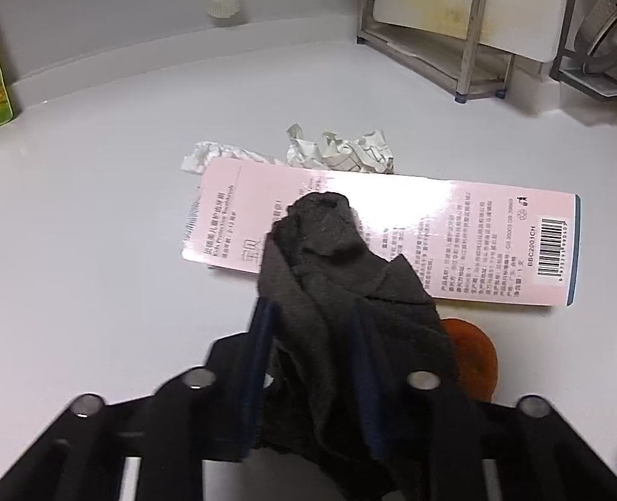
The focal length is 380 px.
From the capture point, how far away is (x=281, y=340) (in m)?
0.126

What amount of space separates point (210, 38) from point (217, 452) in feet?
1.534

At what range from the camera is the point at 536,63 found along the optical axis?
32.2 centimetres

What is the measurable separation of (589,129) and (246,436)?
47.4cm

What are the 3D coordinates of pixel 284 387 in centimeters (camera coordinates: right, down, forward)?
(-0.9, 4.9, 12.8)

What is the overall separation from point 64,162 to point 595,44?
1.733 ft

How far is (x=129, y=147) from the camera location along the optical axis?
27.8cm

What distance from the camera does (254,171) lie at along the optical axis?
17.6 cm

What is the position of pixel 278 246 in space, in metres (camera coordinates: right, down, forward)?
(-0.011, -0.002, 0.141)

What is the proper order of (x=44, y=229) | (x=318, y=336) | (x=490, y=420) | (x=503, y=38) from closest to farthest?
(x=490, y=420), (x=318, y=336), (x=44, y=229), (x=503, y=38)

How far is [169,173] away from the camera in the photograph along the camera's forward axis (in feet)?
0.831

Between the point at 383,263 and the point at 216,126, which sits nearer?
the point at 383,263

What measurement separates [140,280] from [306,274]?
0.104 meters

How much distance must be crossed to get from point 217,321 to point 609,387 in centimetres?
20.8

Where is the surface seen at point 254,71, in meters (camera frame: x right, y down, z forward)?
(-0.062, -0.204, 0.391)

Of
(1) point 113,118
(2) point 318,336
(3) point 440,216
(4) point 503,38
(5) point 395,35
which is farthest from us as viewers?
(5) point 395,35

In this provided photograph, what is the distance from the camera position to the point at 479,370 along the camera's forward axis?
134 mm

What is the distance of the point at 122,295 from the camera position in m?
0.181

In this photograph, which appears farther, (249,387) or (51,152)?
(51,152)

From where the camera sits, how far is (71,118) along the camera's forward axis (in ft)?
1.058

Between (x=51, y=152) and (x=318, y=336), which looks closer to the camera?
(x=318, y=336)

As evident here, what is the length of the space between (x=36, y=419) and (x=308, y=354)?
0.135 metres

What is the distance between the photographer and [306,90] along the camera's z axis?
35.2 centimetres
